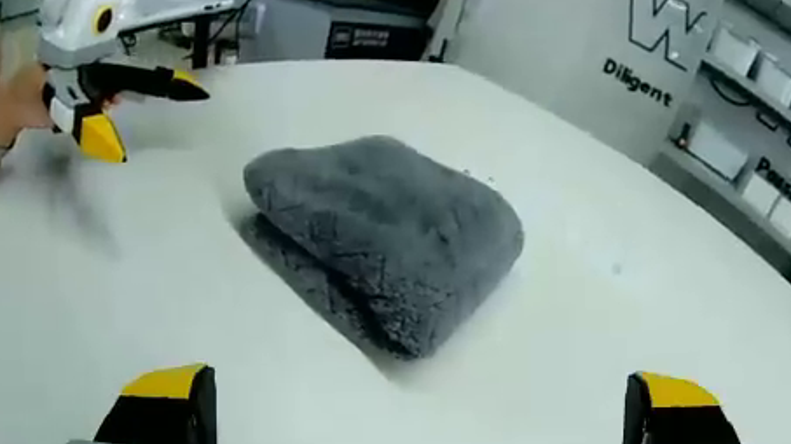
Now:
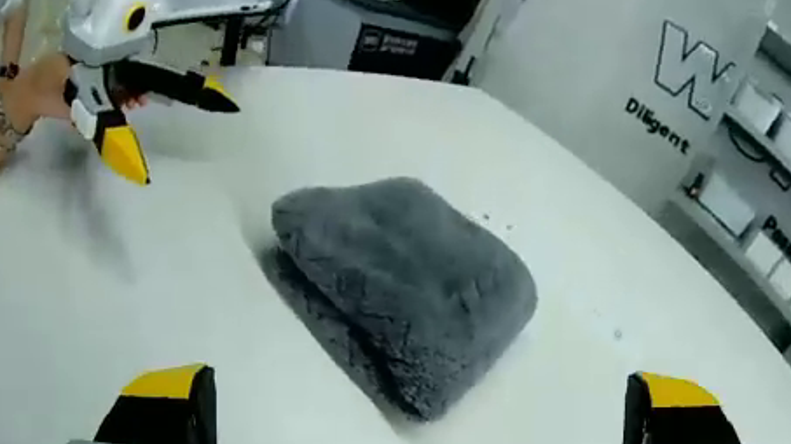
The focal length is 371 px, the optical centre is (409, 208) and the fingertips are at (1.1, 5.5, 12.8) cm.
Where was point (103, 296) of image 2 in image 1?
[90, 278]
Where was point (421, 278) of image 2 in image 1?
[396, 217]
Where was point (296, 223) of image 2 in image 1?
[267, 179]
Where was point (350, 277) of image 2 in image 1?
[321, 221]
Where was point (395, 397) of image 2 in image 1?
[380, 338]
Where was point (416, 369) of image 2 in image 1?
[396, 302]
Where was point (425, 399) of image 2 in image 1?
[410, 333]
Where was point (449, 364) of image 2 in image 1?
[432, 294]
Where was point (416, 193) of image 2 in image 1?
[389, 147]
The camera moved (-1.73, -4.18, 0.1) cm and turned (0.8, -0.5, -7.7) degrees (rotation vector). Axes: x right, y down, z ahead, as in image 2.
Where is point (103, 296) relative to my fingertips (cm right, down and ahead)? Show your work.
Match in image 1: (90, 278)
Lens distortion: too large to triangulate
Depth by eye ≈ 19.0 cm
Right of the camera ≈ -21.7 cm
Down from the camera ≈ 6.2 cm
Offset = (right, down, depth) − fingertips = (-21.7, 6.2, 19.0) − (1.1, 5.5, 12.8) = (-22.8, 0.7, 6.2) cm
Would closing now pinch that exact spot? no
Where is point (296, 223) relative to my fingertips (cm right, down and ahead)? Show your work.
Match in image 1: (267, 179)
Lens distortion: small
Without the rotation = (267, 179) rotated by (-0.8, 0.5, 7.7) degrees = (276, 166)
Parallax in y = 166 − 223 = -57 px
Pixels from centre = 166 − 208 = -42 px
Depth = (focal length × move down − pixels from centre × move ahead) ÷ parallax = (371 × (-4.18) − (-42) × 0.1) ÷ (-57) = (-1550.78 − (-4.2)) ÷ (-57) = -1546.58 ÷ (-57) = 27.1 cm
Right of the camera ≈ -8.6 cm
Down from the camera ≈ 1.1 cm
Offset = (right, down, depth) − fingertips = (-8.6, 1.1, 27.1) − (1.1, 5.5, 12.8) = (-9.7, -4.4, 14.3) cm
Would closing now pinch that exact spot? no
